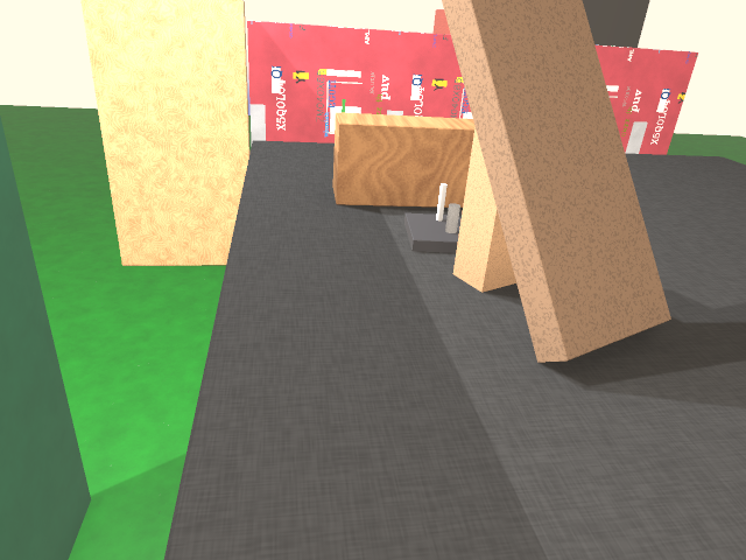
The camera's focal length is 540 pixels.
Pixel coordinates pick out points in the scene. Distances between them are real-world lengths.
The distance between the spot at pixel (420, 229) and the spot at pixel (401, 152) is 10.0 cm.
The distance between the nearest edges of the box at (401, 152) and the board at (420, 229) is 4.7 cm.
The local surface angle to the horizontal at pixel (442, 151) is 90 degrees.
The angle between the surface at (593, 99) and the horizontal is 56 degrees.
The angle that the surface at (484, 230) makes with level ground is 90 degrees.
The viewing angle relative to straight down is 63 degrees.
